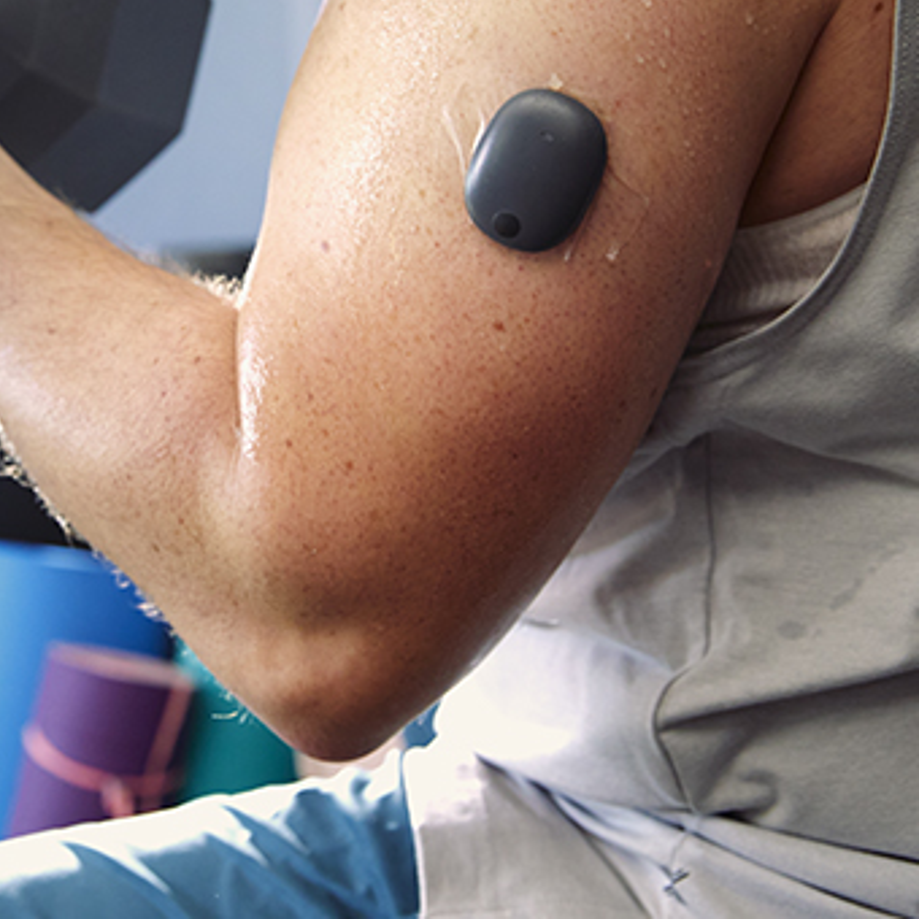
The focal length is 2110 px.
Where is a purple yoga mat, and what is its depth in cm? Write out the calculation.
Pixel: (101, 739)
Edges: (25, 833), (160, 660)
Span in pixels = √((160 − 25)² + (833 − 660)²) = 219 px
Actual span ≈ 14.8 cm
Depth = focal length × actual span ÷ span in pixels = 2110 × 14.8 ÷ 219 = 142.6 cm
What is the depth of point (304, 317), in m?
0.776
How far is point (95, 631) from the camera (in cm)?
147.7
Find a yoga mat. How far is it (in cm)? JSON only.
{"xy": [1, 674], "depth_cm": 147.7}
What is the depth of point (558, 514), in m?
0.775
